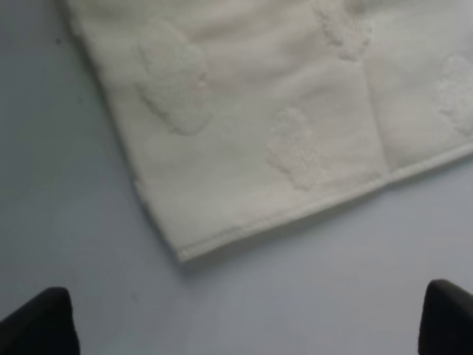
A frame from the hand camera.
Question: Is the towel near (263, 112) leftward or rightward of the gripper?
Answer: right

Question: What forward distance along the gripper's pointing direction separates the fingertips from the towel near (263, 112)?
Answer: around 113 millimetres

